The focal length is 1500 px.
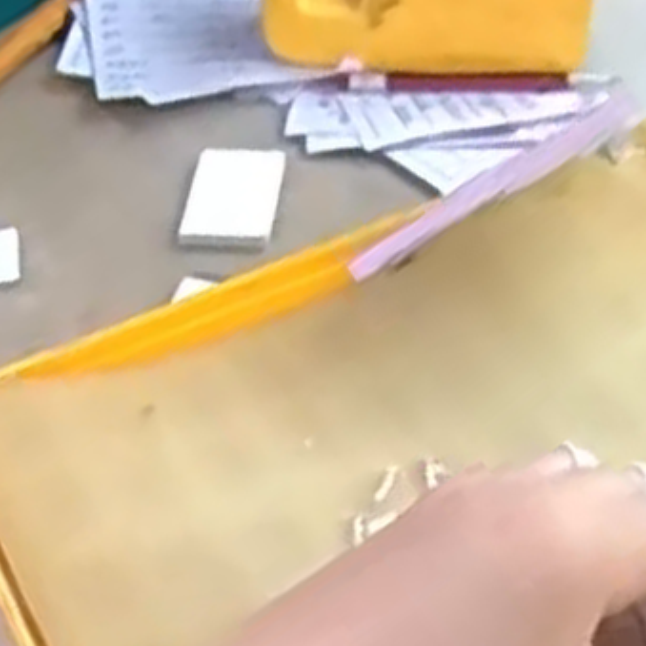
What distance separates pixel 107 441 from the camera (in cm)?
41.3

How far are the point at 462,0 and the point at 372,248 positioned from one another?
0.165 metres

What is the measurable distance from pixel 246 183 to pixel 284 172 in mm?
15

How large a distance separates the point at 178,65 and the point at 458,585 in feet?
1.251

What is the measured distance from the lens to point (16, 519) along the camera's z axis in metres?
0.391

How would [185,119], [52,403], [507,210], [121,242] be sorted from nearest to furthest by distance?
[52,403] → [507,210] → [121,242] → [185,119]

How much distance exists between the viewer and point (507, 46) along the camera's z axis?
1.963ft

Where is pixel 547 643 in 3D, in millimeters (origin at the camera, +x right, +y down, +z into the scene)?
(41, 59, 282)

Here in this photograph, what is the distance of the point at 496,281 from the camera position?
0.462 meters

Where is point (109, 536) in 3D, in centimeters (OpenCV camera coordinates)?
(-5.5, 5.5, 38.5)

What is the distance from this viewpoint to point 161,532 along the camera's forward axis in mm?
389

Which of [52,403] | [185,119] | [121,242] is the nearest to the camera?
[52,403]

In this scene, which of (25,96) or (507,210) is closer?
(507,210)

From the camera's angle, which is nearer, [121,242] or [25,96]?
[121,242]

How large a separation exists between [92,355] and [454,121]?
0.207m

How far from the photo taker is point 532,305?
45.5cm

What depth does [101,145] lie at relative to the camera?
1.926 feet

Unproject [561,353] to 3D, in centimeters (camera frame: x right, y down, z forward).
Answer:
(6.9, 0.9, 44.3)

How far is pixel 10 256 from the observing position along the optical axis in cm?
53.4

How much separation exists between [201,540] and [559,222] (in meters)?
0.160

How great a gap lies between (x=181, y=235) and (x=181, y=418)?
122mm

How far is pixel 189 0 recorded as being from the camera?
645mm
